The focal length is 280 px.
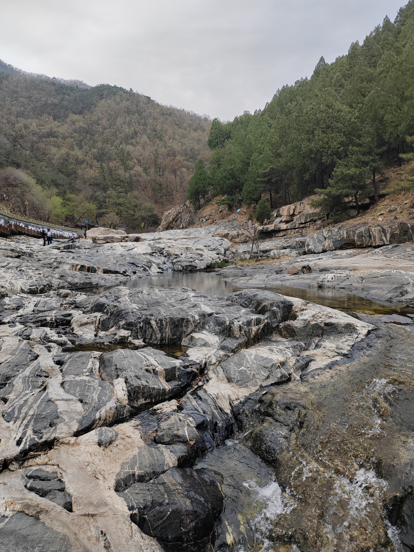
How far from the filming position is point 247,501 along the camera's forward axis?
304 centimetres

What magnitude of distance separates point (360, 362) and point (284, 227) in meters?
27.9

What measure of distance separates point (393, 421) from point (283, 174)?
125ft

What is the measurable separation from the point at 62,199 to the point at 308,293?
64365 mm

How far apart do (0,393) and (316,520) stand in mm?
4431

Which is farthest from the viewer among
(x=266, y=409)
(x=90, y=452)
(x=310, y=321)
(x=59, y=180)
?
(x=59, y=180)

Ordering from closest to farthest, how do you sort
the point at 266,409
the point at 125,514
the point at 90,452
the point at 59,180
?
the point at 125,514 < the point at 90,452 < the point at 266,409 < the point at 59,180

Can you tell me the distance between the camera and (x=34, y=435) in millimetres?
3430

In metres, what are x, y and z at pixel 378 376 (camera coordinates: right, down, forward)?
(3.01, 1.76, 4.91)

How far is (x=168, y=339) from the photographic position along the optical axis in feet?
23.2

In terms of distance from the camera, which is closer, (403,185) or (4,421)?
(4,421)

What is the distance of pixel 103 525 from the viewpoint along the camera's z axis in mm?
2418

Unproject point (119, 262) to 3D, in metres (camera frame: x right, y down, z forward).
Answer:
(-7.38, -1.12, 23.72)

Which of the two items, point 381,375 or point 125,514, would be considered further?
point 381,375

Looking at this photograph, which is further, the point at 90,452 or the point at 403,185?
the point at 403,185

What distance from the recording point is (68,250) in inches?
1033

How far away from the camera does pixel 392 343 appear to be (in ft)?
20.4

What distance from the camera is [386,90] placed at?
25672mm

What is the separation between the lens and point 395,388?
4445mm

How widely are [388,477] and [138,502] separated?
102 inches

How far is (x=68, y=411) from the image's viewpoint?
3.92m

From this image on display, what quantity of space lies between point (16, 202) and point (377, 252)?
5583 cm

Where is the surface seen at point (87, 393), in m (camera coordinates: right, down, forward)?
(-1.84, 1.80, 4.32)
